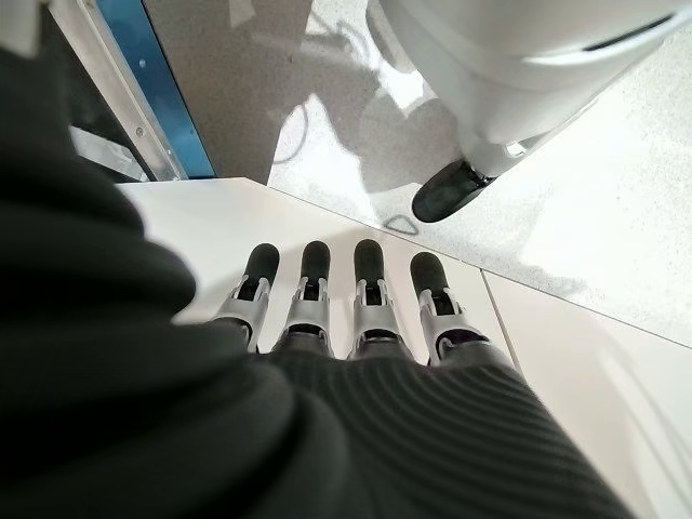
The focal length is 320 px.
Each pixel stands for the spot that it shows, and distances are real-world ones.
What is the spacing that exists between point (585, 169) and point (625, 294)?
19.2 cm

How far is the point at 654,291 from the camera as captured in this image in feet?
1.454

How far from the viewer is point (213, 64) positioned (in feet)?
1.852

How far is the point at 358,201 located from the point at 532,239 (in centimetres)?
27.4

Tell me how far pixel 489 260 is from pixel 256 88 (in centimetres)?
48.4

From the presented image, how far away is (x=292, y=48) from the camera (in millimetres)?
514

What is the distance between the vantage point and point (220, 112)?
0.594 m

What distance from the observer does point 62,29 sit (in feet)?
0.853

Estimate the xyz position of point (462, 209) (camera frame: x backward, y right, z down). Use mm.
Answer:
(-504, 228, -83)

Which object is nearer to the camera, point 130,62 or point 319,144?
point 130,62

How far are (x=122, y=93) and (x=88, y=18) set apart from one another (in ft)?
0.201

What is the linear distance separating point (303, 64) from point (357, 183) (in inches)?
8.20

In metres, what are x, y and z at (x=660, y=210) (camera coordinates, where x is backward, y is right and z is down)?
(-0.420, 0.462, -0.070)

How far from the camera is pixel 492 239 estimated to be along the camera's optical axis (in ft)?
1.641

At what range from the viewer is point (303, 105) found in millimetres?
543

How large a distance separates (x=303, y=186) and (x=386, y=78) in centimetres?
21.8

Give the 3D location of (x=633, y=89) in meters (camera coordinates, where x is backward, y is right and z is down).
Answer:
(-0.395, 0.402, -0.220)

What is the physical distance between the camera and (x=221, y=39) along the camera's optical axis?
21.43 inches

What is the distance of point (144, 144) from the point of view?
35.3cm

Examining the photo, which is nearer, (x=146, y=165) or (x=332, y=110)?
(x=146, y=165)

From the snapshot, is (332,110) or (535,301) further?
(332,110)
